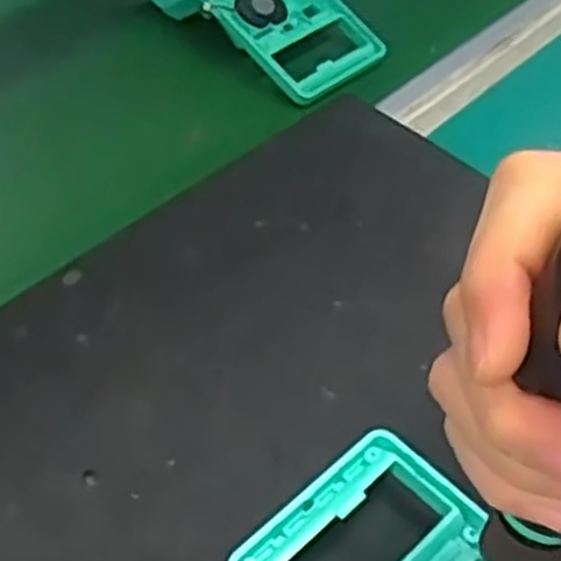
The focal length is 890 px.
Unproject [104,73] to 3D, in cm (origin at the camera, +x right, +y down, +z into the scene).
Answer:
(-10.9, -12.7, 54.0)

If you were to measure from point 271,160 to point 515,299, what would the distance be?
0.878 feet

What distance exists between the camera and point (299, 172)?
17.12 inches

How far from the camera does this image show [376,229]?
1.404 ft

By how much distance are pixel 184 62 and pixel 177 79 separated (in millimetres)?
16

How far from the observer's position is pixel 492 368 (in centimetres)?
18.4

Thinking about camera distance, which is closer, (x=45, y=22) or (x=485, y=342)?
(x=485, y=342)

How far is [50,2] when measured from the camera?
604 millimetres

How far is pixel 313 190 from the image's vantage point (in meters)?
0.430

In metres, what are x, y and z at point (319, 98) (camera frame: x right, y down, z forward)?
(0.023, -0.109, 0.531)

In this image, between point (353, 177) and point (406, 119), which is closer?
point (353, 177)

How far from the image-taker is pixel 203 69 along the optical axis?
0.551 meters

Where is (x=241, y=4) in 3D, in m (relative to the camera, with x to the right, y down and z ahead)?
(-0.025, -0.178, 0.566)

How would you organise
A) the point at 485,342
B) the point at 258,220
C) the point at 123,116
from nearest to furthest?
1. the point at 485,342
2. the point at 258,220
3. the point at 123,116

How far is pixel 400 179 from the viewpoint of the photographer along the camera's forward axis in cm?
44.8

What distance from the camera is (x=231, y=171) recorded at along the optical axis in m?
0.436

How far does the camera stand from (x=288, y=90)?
0.529 metres

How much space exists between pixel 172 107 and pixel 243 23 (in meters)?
0.074

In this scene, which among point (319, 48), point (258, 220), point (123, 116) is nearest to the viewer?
point (258, 220)

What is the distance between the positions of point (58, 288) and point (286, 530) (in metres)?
0.153

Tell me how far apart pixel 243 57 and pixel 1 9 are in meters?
0.180

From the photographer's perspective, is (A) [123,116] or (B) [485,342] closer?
(B) [485,342]

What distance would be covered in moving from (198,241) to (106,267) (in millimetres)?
44
